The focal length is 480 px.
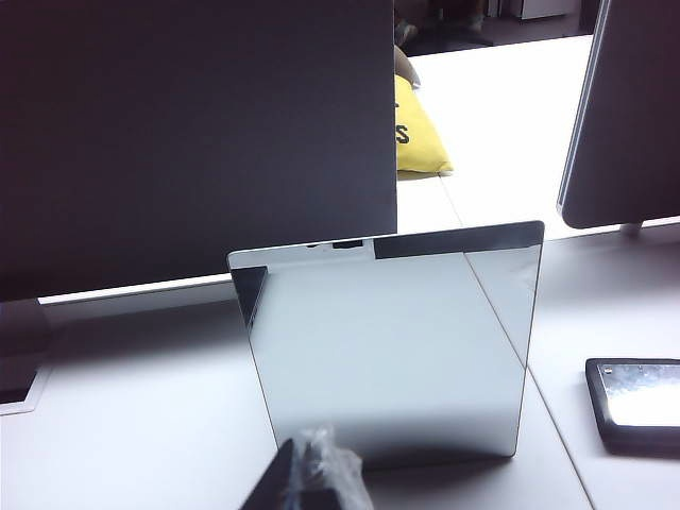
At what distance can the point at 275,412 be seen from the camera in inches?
14.62

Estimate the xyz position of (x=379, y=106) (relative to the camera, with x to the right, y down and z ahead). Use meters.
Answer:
(0.033, -0.143, 0.473)

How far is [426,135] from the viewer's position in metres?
0.776

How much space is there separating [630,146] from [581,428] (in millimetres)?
308

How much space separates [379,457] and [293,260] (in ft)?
0.682

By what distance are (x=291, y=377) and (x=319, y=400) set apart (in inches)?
1.24

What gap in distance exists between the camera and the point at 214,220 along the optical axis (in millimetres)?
545

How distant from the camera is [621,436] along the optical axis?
407mm

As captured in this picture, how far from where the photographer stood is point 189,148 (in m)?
0.489

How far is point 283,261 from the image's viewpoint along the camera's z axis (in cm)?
29.9

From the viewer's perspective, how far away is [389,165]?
1.680 feet

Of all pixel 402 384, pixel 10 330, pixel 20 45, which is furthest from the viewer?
pixel 10 330

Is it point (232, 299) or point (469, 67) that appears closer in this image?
point (232, 299)

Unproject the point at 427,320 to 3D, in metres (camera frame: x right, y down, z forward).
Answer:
(0.056, 0.046, 0.330)

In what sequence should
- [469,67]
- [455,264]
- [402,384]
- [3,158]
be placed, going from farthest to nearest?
[469,67] > [3,158] > [402,384] > [455,264]

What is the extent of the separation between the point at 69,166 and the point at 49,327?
0.694 ft

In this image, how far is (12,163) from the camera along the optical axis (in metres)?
0.490

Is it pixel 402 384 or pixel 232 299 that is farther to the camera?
pixel 232 299

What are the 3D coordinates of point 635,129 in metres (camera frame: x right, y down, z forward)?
(0.309, -0.133, 0.518)

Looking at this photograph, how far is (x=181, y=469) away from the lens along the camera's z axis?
0.439m

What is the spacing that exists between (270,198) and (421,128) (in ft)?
1.168

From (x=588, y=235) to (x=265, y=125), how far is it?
1.429 feet
